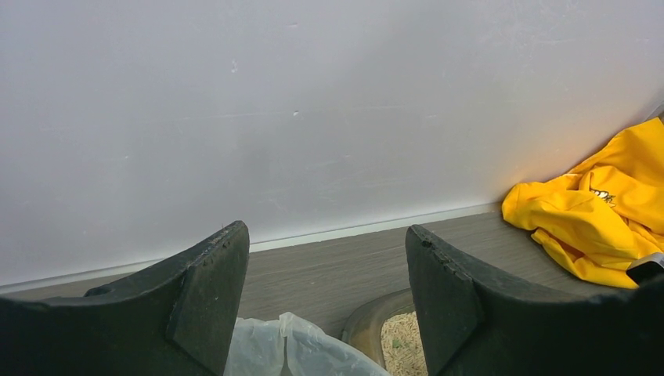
* **depth reading for pixel column 339, row 86:** 39.1 cm
* **depth reading for pixel column 59, row 254:** 43.9 cm
* **depth of pixel column 219, row 335:** 11.1 cm
* **closer to camera (pixel column 589, row 283 vs pixel column 219, row 348):** pixel column 219, row 348
* **pixel column 597, row 18 camera distance:** 43.3 cm
